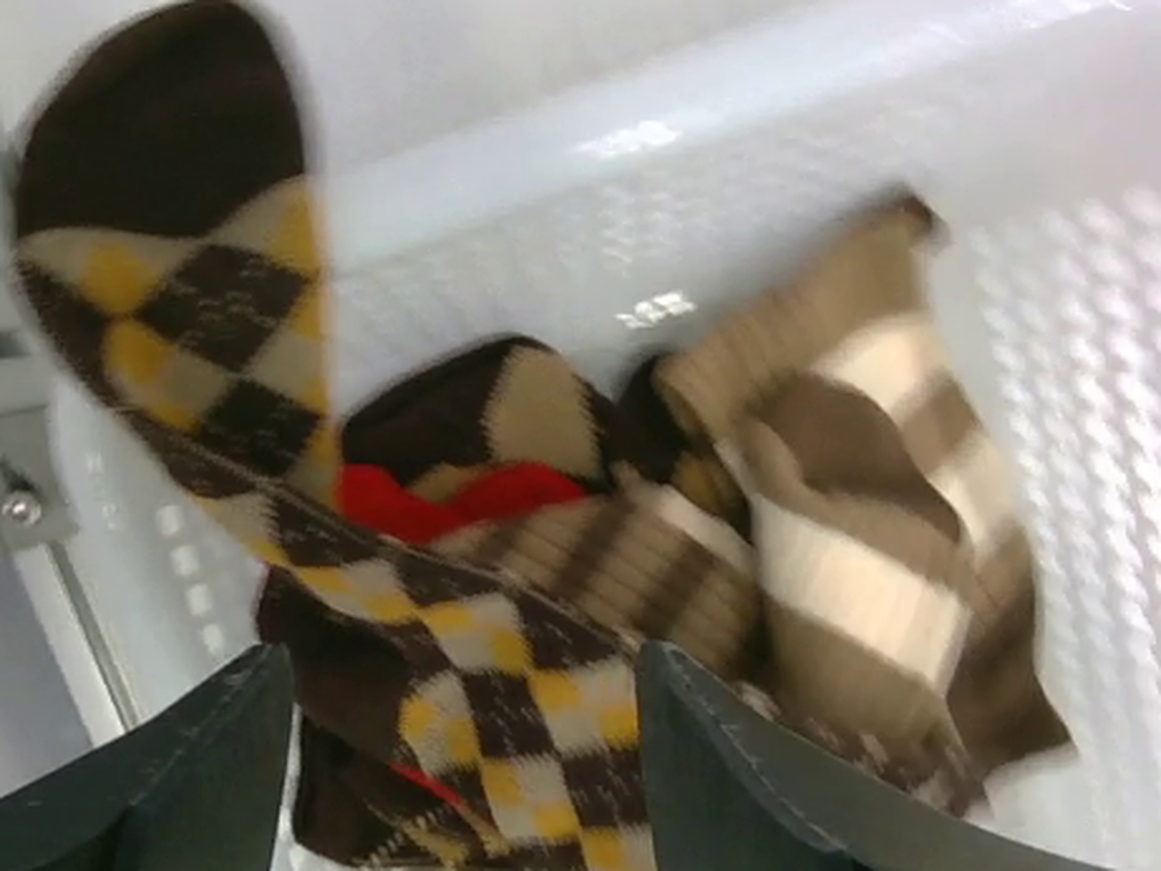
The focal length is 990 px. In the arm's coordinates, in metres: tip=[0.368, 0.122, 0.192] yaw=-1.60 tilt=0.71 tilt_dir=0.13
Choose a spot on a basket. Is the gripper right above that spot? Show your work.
Basket: at (1048, 91)
Going straight down, the gripper lands at: (503, 586)
Error right in the image: about 0.113 m
Error up in the image: about 0.104 m
Image right, in the arm's axes = (cos(yaw), sin(yaw)) = (cos(-1.60), sin(-1.60)) = (-0.029, -1.000)
Image up, in the arm's axes = (-sin(yaw), cos(yaw)) = (1.000, -0.029)
Move = error right * image right + error up * image up = 0.113 * (-0.029, -1.000) + 0.104 * (1.000, -0.029) = (0.101, -0.116) m
Goal = tip + move = (0.368, 0.122) + (0.101, -0.116) = (0.469, 0.006) m
Length of the move = sqrt(0.101^2 + (-0.116)^2) = 0.154 m
Lined up (within 0.02 m)? 0.154 >= 0.02, so no
